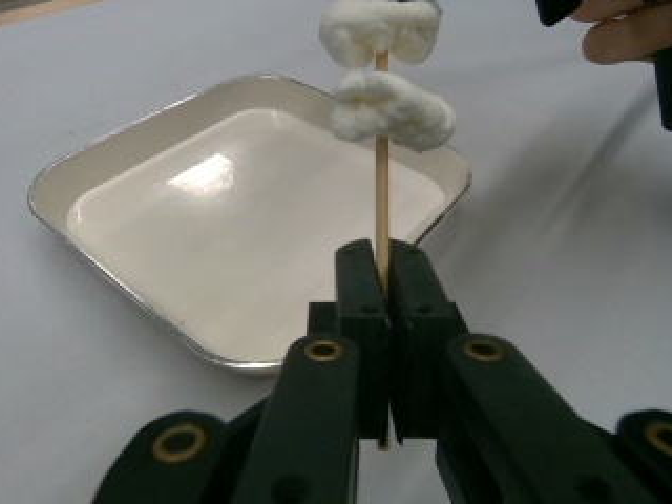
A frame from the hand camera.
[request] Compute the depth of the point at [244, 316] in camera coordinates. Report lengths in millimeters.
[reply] 163 mm
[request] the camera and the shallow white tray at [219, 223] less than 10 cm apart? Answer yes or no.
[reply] no
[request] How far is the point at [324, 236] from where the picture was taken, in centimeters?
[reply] 19.3 cm
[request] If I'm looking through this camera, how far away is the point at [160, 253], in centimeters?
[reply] 18.3 cm
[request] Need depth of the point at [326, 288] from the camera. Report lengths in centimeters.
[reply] 17.4 cm
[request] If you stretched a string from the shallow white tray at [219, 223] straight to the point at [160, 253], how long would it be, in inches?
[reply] 1.1 in
